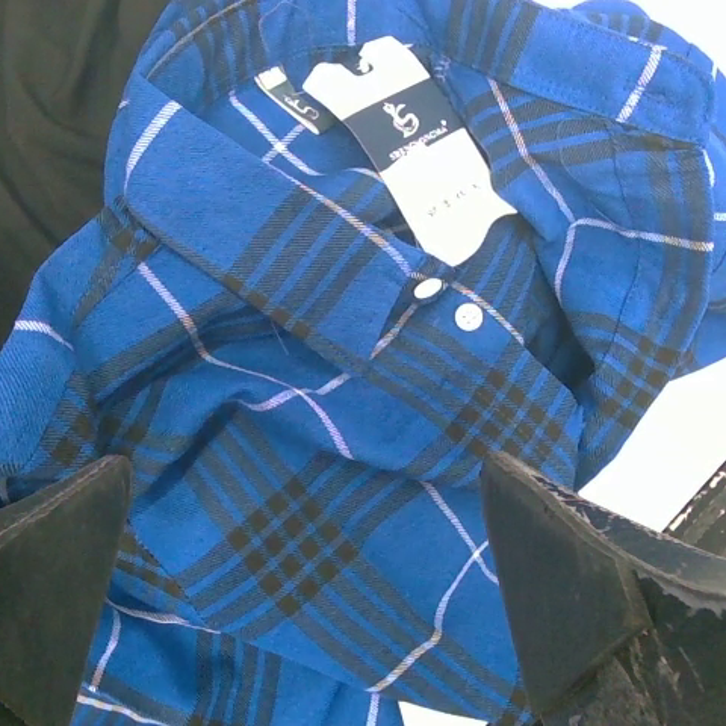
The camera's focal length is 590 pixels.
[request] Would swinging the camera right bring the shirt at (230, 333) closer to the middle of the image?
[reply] no
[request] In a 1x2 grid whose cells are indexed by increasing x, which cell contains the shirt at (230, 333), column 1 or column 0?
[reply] column 0
